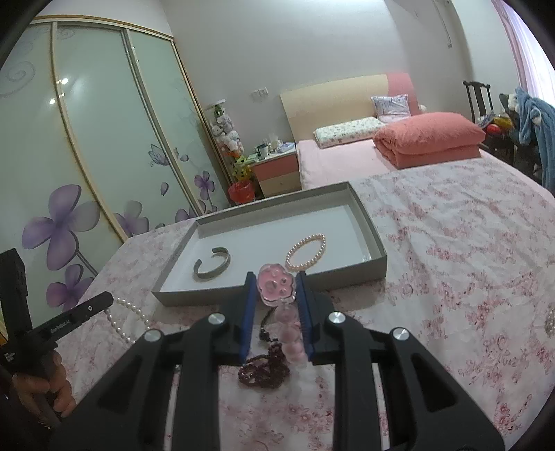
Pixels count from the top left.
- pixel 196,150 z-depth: 1907 millimetres
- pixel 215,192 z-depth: 2133 millimetres
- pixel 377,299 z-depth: 199 millimetres
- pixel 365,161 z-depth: 1277 millimetres
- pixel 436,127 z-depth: 876 millimetres
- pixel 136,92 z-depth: 1118 millimetres
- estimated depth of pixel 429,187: 326 millimetres
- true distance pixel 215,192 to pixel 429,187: 2048 millimetres
